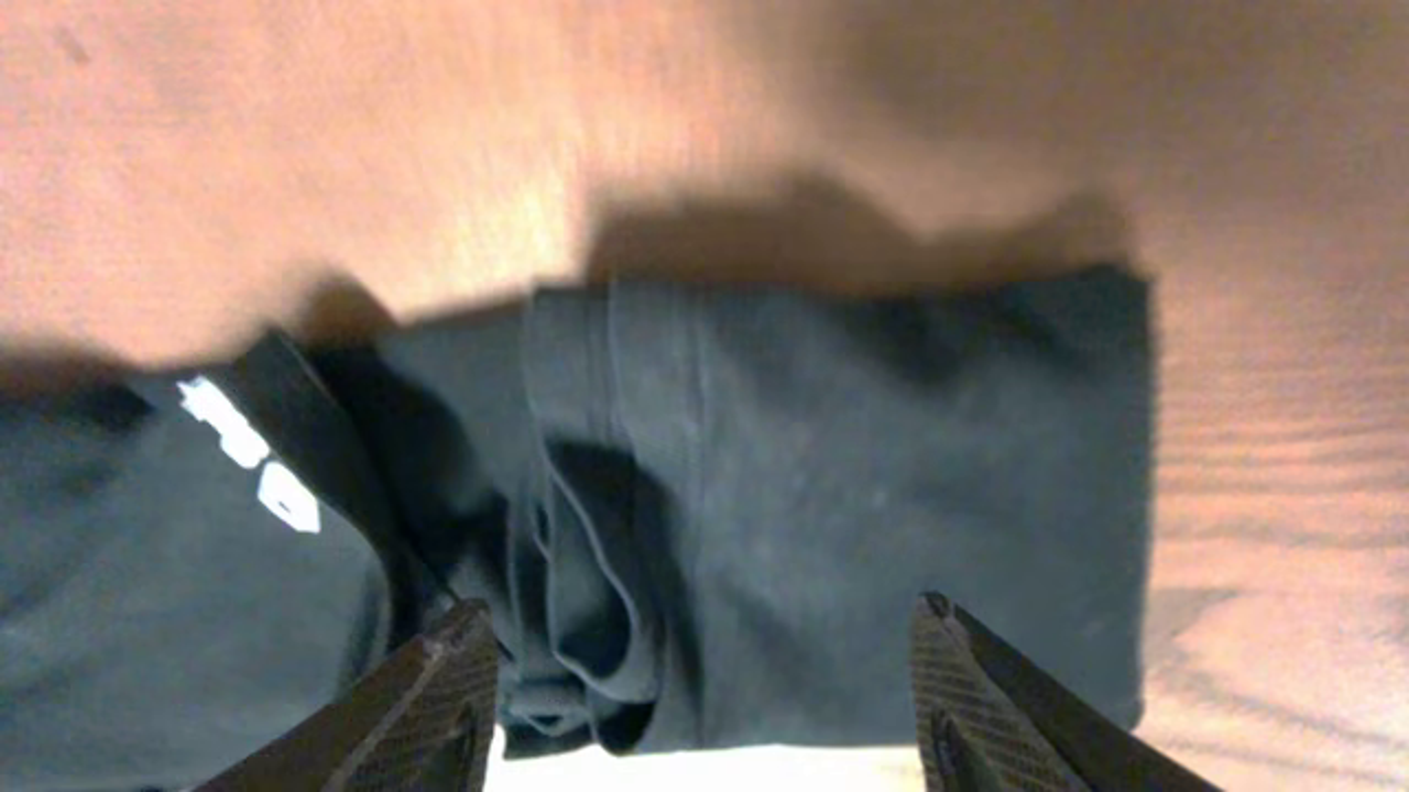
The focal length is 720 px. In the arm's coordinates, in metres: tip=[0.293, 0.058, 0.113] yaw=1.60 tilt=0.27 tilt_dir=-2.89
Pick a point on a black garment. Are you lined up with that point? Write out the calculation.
Black garment: pixel (696, 469)
Going straight down, the gripper lands at: (723, 460)
Error right in the image ≈ -0.008 m
Error up in the image ≈ -0.003 m
Image right, in the arm's axes = (cos(yaw), sin(yaw)) = (cos(1.60), sin(1.60)) = (-0.029, 1.000)
Image up, in the arm's axes = (-sin(yaw), cos(yaw)) = (-1.000, -0.029)
Move = error right × image right + error up × image up = -0.008 × (-0.029, 1.000) + (-0.003) × (-1.000, -0.029) = (0.003, -0.008) m
Target = tip + move = (0.293, 0.058) + (0.003, -0.008) = (0.296, 0.050) m
Distance to move = √(0.003² + (-0.008)²) = 0.009 m
Lined up (within 0.02 m)? 0.009 < 0.02, so yes
